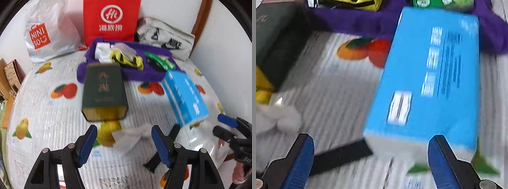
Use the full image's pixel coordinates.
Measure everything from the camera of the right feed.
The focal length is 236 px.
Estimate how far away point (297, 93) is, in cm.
27.8
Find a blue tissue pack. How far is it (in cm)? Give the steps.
Pixel: (427, 75)
Opposite edges: (381, 77), (479, 95)
Span in pixels = √((479 - 381)² + (95 - 77)²) = 100 px
Actual span ≈ 8.5 cm
Distance = focal length · actual span / span in pixels = 236 · 8.5 / 100 = 20.1 cm
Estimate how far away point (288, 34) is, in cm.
28.4
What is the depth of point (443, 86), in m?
0.183
